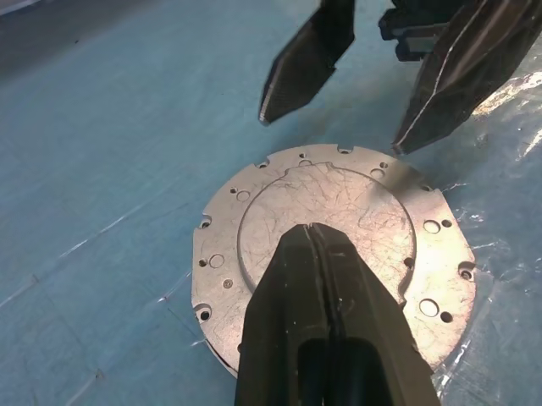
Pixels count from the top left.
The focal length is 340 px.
pixel x=140, y=376 depth value (cm): 13
depth order pixel x=305, y=157 vs pixel x=106, y=133 - farther: pixel x=106, y=133
true distance pixel x=252, y=264 to pixel x=338, y=57 (cm): 11
pixel x=252, y=264 or pixel x=338, y=57 farther away: pixel x=338, y=57
